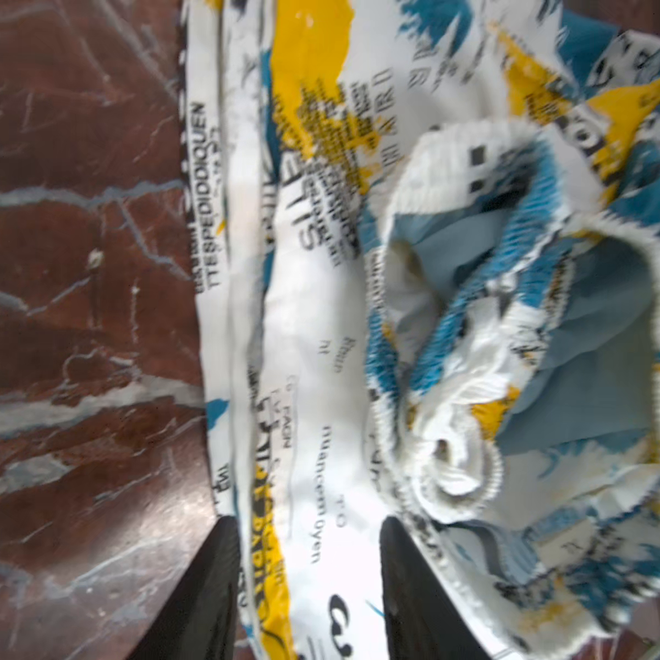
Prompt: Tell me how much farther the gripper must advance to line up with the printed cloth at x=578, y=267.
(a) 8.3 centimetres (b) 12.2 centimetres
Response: a

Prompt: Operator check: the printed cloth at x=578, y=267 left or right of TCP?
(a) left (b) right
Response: b

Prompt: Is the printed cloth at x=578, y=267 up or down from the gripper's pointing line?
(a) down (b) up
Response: b

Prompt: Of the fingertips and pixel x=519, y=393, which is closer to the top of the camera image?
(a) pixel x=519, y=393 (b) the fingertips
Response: a

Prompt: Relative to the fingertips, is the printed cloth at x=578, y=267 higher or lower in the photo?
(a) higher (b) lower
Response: a

